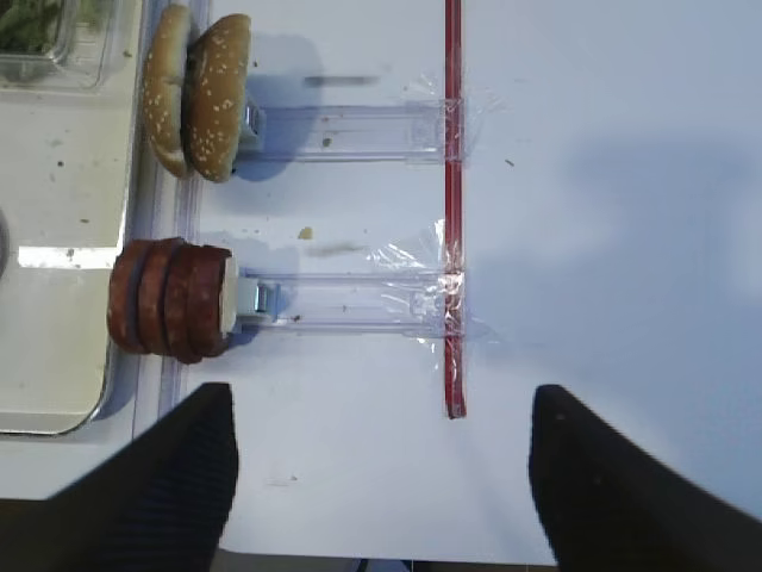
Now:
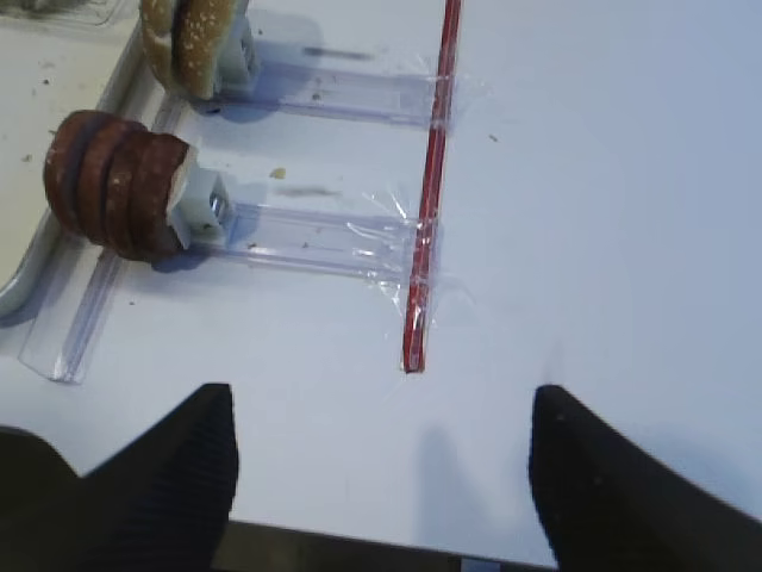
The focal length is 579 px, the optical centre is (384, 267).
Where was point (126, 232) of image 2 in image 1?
[190, 352]
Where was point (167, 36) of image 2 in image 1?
[178, 151]
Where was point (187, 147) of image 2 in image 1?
[225, 257]
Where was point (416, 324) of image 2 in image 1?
[455, 374]
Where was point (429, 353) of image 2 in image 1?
[468, 398]
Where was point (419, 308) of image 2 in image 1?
[456, 357]
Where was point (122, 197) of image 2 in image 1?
[180, 330]
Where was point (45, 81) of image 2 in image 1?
[59, 163]
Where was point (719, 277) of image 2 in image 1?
[733, 289]
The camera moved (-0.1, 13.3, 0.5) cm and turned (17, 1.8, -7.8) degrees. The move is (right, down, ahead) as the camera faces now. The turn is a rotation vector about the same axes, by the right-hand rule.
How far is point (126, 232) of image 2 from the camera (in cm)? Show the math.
Match in image 1: (190, 352)
Lens distortion: small
Corrected for the turn = (190, 352) rotated by (-17, -1.8, 7.8) degrees = (128, 510)
Shift in y = 510 - 232 = 278 px
Pixels from centre = 510 - 267 = 243 px
Depth = (focal length * move down - pixels from centre * move ahead) / shift = (579 * 13.3 - 243 * 0.5) / 278 = (7700.7 - 121.5) / 278 = 7579.2 / 278 = 27.3 cm
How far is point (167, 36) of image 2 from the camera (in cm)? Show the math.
Match in image 1: (178, 151)
Lens distortion: small
Corrected for the turn = (178, 151) rotated by (-17, -1.8, 7.8) degrees = (168, 296)
Shift in y = 296 - 36 = 260 px
Pixels from centre = 296 - 267 = 29 px
Depth = (focal length * move down - pixels from centre * move ahead) / shift = (579 * 13.3 - 29 * 0.5) / 260 = (7700.7 - 14.5) / 260 = 7686.2 / 260 = 29.6 cm
